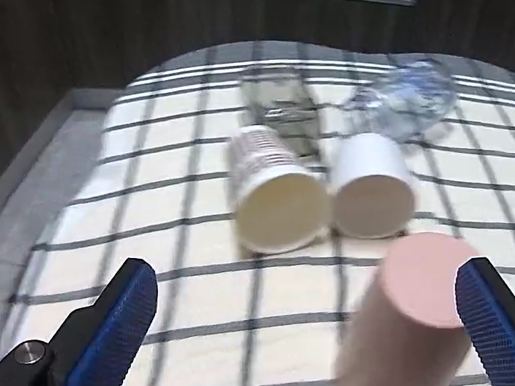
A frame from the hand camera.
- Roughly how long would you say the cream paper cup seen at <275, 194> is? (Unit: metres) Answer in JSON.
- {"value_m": 0.11}
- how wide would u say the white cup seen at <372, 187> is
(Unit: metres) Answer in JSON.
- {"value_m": 0.06}
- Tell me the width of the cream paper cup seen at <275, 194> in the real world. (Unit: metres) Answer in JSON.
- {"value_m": 0.06}
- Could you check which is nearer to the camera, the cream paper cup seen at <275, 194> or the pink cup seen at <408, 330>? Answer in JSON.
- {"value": "pink cup"}
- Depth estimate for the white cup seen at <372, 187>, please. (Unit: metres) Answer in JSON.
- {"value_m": 0.32}
